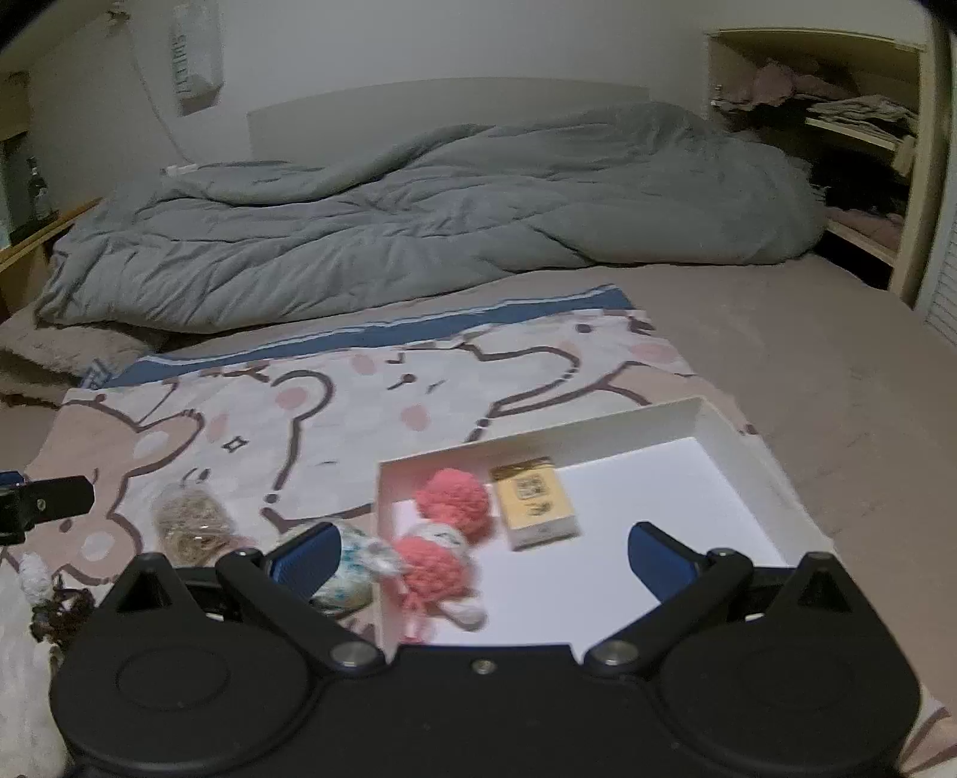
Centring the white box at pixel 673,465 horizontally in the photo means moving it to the left.
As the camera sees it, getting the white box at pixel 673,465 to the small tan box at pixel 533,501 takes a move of 14.0 cm left, 2.0 cm down and 4.8 cm back.
